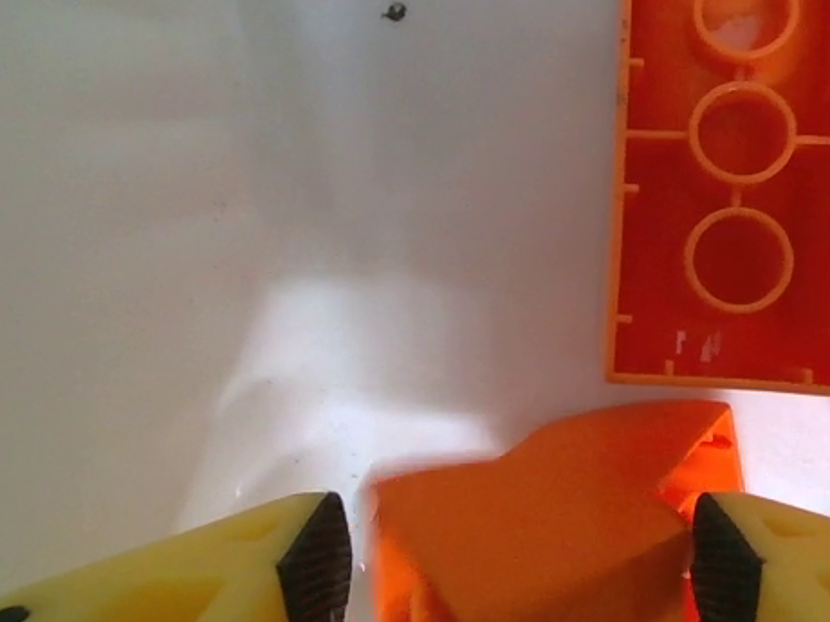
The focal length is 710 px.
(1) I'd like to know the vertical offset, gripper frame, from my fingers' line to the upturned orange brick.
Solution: A correction of 4.8 cm up.
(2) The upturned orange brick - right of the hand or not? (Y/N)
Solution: Y
